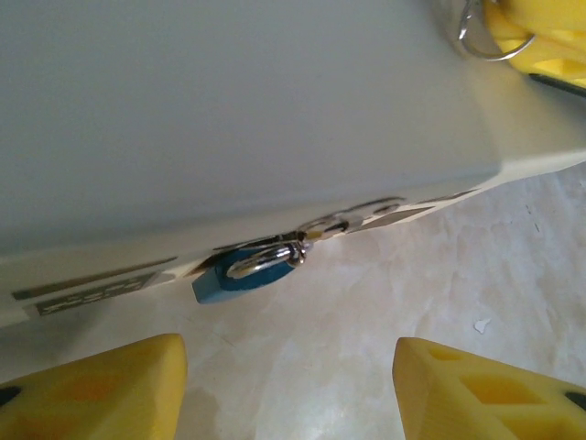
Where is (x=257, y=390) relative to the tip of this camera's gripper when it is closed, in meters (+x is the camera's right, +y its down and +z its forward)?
(-0.010, 0.020, 0.024)

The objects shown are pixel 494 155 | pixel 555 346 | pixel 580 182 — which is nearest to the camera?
pixel 494 155

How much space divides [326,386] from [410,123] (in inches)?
4.03

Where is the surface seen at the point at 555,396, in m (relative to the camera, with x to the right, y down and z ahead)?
(0.047, 0.031, 0.063)

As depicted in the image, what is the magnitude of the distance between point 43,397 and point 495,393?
0.281 ft

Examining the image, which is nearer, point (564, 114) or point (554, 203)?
point (564, 114)

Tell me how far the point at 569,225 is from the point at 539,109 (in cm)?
25.2

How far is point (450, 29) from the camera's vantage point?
7.9 centimetres

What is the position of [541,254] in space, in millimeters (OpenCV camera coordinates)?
(176, 22, 246)

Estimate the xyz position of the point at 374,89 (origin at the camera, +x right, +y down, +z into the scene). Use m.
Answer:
(0.015, -0.023, 0.062)

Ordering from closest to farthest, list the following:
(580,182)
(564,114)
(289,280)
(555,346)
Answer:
(564,114)
(289,280)
(555,346)
(580,182)

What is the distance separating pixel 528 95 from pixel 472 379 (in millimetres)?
72

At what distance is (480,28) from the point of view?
82 mm

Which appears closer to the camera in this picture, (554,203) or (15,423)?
(15,423)

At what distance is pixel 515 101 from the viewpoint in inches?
3.42

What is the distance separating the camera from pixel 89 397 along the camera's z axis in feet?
0.241

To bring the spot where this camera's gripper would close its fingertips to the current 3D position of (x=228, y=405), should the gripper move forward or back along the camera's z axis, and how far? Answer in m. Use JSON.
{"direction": "forward", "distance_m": 0.018}

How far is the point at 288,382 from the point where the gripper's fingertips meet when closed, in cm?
3.7

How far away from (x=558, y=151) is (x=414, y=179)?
60mm

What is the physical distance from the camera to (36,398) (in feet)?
0.201

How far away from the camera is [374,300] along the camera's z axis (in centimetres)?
15.5

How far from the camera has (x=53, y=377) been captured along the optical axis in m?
0.068

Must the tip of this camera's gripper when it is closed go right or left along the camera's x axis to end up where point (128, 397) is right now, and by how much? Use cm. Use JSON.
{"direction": "left", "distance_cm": 2.9}

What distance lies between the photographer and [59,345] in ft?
0.310

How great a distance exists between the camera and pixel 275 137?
0.049 metres

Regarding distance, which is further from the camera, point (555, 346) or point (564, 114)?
point (555, 346)

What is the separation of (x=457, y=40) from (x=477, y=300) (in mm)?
155
